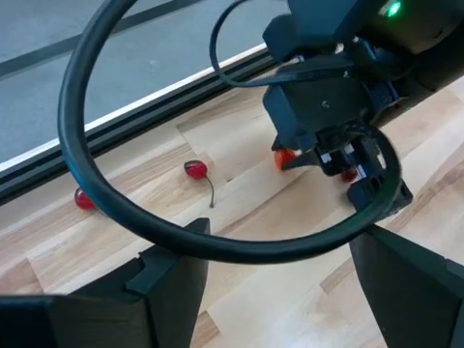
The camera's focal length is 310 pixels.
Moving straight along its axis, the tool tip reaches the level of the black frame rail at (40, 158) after 7.3 inches.
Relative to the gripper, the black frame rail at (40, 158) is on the left.
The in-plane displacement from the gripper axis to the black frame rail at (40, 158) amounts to 8.4 inches left and 1.1 inches down.
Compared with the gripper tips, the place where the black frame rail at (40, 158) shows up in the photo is higher.
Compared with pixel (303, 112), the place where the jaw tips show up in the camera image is lower.
